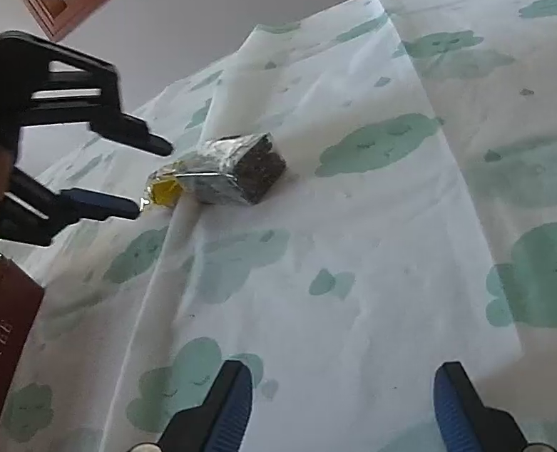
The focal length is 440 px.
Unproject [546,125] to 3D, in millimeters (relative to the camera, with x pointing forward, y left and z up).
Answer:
(173, -123, 49)

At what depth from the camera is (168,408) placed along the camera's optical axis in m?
0.173

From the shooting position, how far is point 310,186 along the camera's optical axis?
233mm

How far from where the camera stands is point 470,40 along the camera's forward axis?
0.267m

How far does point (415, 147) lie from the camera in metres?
0.211

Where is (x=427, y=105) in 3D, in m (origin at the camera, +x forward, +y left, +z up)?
(0.232, -0.083, 0.070)

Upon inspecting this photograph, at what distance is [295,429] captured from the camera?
0.449 feet

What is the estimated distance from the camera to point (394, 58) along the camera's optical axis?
0.969 feet

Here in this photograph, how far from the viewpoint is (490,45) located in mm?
250

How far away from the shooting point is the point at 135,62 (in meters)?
1.270

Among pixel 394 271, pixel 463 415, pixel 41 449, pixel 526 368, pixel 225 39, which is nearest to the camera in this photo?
pixel 463 415

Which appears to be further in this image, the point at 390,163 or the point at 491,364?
the point at 390,163

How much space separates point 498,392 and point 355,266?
8.0 centimetres

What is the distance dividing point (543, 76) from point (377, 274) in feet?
0.496

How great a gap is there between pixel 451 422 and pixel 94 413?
18.1cm

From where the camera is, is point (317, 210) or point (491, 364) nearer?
point (491, 364)

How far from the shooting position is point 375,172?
0.212 metres

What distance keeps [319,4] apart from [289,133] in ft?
3.177

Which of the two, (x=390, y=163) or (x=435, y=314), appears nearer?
(x=435, y=314)

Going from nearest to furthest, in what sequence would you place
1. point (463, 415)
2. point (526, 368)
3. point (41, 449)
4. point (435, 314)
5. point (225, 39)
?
point (463, 415), point (526, 368), point (435, 314), point (41, 449), point (225, 39)

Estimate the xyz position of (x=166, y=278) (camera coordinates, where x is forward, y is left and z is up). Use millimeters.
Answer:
(242, 64, -29)

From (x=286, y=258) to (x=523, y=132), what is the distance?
12.6 centimetres

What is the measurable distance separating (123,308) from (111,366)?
42 millimetres
